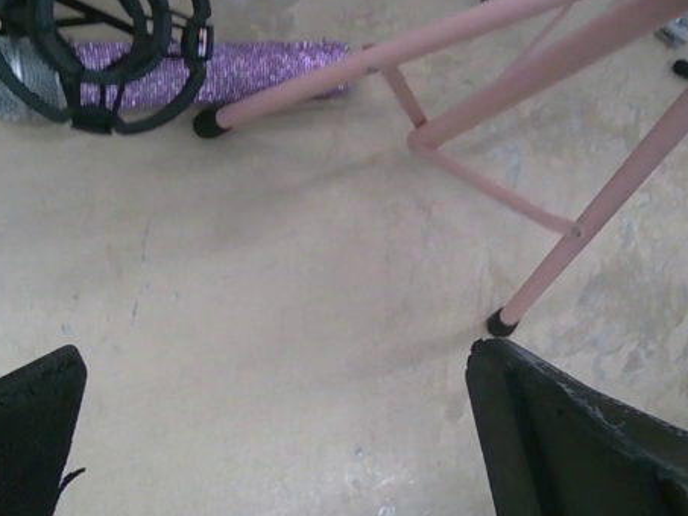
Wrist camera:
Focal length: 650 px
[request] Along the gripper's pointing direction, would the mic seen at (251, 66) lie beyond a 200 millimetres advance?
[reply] Yep.
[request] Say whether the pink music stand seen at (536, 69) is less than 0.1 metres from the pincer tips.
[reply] Nope.
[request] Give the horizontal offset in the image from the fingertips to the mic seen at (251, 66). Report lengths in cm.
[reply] 3.8 to the left
